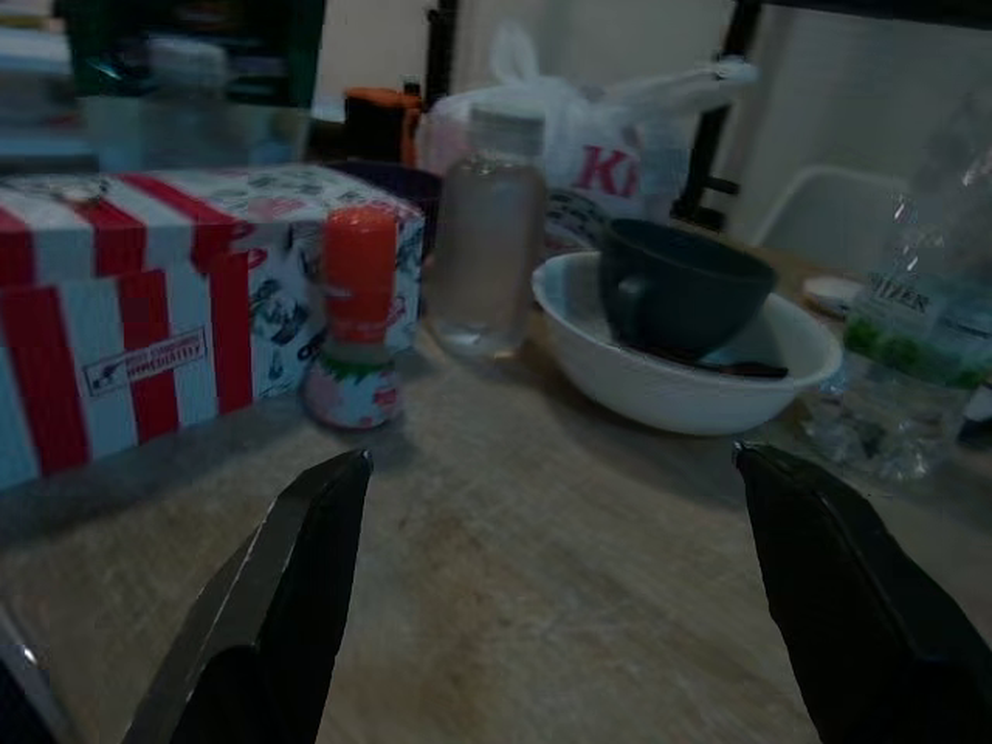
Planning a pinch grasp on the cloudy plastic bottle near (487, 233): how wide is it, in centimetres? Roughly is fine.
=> 7 centimetres
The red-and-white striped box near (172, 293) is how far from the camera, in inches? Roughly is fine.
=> 11 inches
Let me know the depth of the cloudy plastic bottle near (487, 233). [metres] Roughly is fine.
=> 0.37 metres
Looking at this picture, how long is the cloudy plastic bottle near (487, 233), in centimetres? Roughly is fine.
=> 15 centimetres
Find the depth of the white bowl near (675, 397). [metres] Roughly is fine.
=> 0.33 metres
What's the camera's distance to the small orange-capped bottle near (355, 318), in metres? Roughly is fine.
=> 0.31 metres
